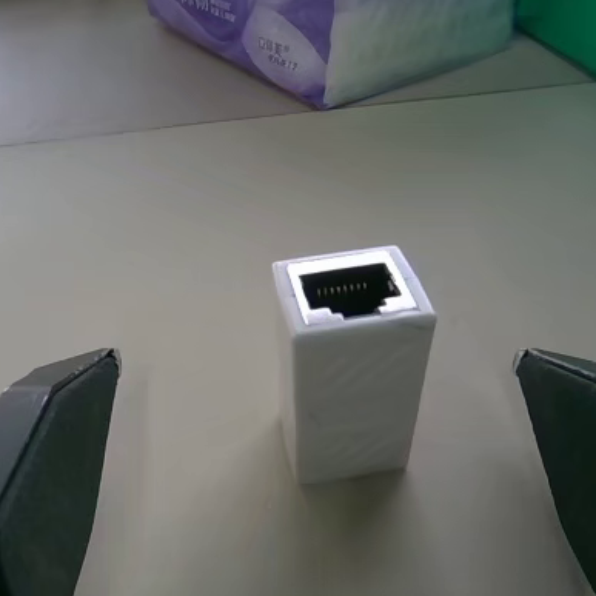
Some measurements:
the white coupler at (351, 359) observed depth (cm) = 8.7
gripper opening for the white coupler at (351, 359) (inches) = 0.8
